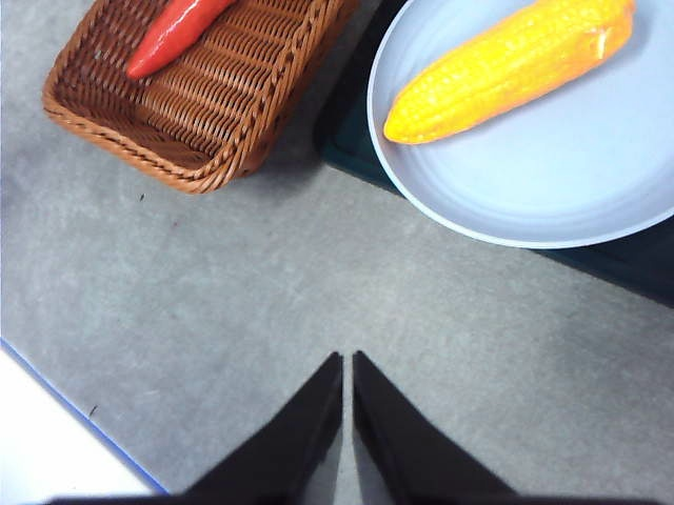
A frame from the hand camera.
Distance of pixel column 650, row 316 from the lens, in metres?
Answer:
0.23m
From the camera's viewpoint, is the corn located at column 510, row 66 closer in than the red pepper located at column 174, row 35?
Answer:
yes
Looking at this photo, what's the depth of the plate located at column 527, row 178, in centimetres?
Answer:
26cm
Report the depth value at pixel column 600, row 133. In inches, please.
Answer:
10in
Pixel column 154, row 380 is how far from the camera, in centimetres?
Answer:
32cm
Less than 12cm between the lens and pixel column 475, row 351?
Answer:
no
